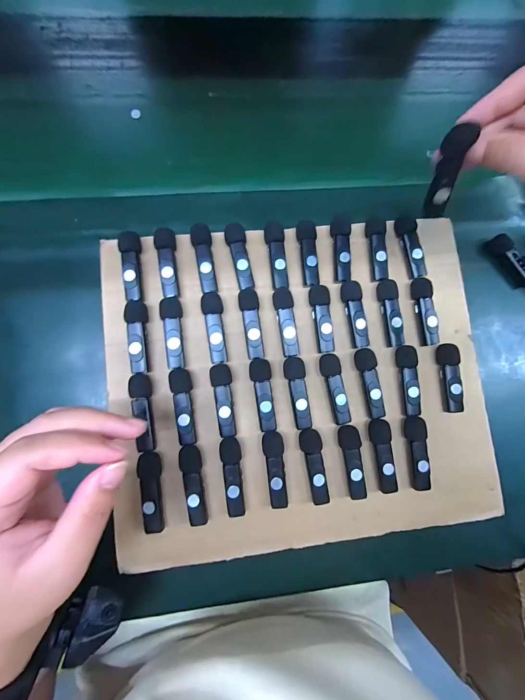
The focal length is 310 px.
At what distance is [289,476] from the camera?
280 mm

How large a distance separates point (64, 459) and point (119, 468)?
26 mm

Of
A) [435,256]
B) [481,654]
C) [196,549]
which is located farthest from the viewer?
[481,654]

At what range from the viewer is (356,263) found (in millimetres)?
312

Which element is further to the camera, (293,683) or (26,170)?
(26,170)

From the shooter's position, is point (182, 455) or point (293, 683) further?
point (182, 455)

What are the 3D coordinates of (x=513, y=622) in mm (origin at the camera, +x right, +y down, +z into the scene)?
(322, 351, 394)

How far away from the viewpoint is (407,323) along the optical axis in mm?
307

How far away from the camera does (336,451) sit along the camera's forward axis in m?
0.283

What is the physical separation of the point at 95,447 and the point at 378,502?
24.2cm

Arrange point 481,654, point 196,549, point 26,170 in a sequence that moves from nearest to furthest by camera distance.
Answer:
point 196,549 → point 481,654 → point 26,170

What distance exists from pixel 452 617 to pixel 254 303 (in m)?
0.653

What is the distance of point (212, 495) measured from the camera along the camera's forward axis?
0.273 meters

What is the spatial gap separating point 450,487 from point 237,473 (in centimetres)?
20.1

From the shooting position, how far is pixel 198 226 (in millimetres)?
282

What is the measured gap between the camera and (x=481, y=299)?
355 mm

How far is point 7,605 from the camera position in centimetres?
14.3

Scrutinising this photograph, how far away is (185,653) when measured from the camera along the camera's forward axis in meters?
0.236

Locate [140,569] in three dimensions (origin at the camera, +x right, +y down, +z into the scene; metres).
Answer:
(-0.103, 0.185, 0.259)

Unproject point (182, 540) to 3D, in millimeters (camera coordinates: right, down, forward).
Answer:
(-69, 164, 264)

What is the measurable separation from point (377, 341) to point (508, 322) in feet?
0.553

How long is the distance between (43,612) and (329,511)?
20.9 cm
